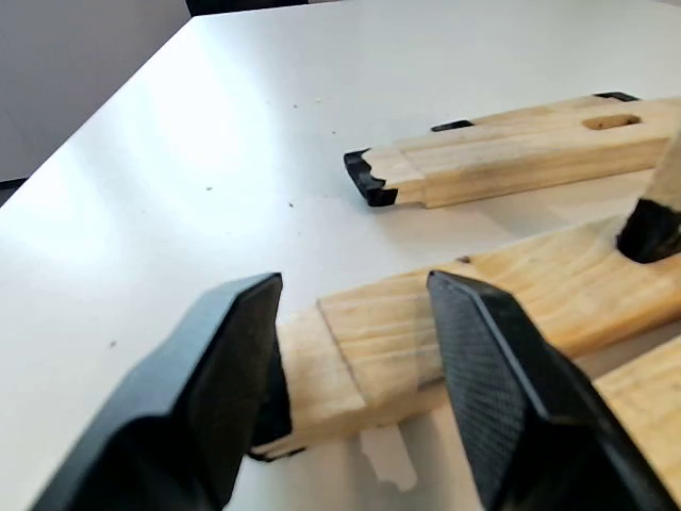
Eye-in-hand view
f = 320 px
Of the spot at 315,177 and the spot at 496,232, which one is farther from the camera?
the spot at 315,177
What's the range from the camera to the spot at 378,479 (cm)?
9.1 cm
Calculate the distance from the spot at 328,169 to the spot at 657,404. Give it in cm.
18.0 cm
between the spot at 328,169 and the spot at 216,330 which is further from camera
the spot at 328,169
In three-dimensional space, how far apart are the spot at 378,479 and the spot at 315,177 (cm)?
16.0 cm
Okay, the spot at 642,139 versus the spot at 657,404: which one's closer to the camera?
the spot at 657,404
